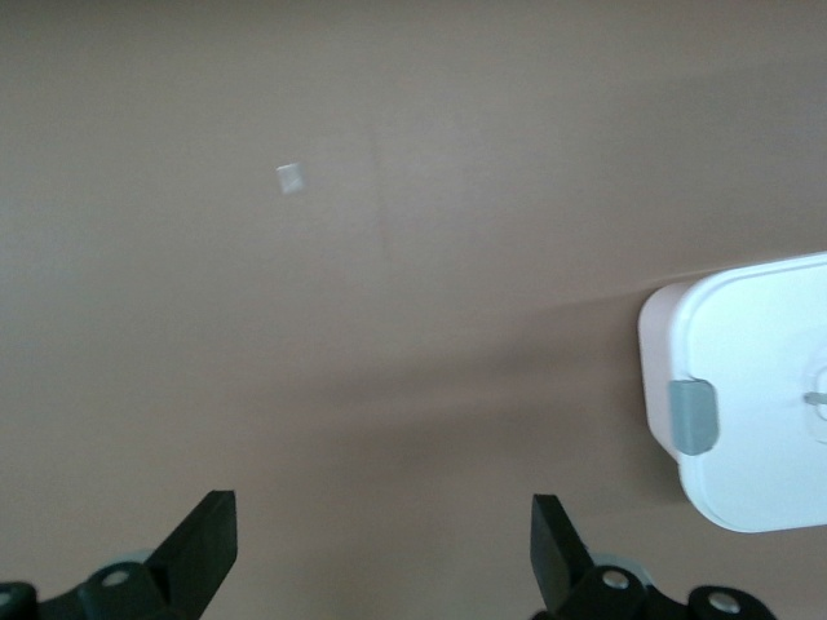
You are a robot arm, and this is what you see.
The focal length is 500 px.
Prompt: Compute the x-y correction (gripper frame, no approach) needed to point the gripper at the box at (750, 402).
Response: Aligning the claw with the box at (750, 402) in the gripper's own frame takes 29.3 centimeters right and 3.4 centimeters down.

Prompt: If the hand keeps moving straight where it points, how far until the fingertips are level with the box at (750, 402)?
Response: Counting only the direction the gripper points, the box at (750, 402) is ahead of the jaw tips by 25.7 centimeters.

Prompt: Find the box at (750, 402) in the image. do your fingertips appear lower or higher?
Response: The fingertips are lower in the image.

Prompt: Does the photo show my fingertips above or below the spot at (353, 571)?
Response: In the photo, the fingertips are above the spot at (353, 571).

